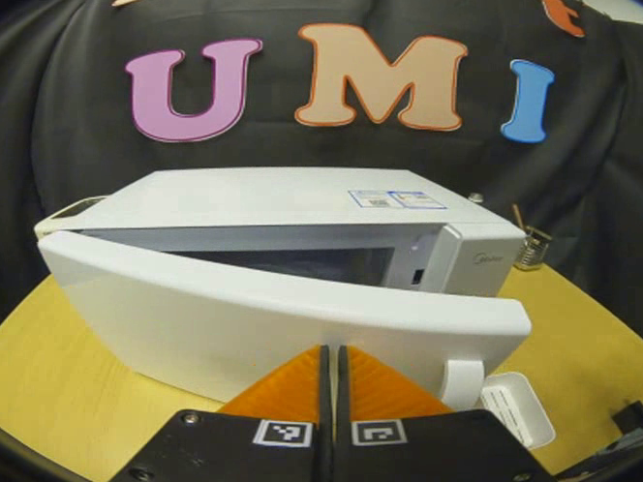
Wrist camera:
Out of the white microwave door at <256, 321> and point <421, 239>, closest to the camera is the white microwave door at <256, 321>.
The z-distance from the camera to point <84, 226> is 19 cm.
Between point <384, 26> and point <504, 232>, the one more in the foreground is point <504, 232>.
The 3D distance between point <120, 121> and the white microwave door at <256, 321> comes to 70 cm.
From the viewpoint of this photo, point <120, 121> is 56 cm away.
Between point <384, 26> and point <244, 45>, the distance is 29 cm.
